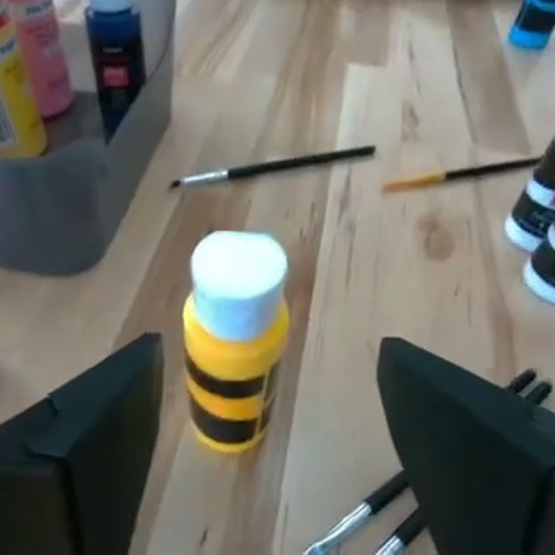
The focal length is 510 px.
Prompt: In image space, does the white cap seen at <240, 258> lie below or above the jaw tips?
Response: Above.

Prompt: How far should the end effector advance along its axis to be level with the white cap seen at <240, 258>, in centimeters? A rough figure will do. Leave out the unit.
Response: 4

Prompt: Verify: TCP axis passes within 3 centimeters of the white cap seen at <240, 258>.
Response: Yep.

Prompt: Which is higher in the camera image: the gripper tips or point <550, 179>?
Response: Point <550, 179>.

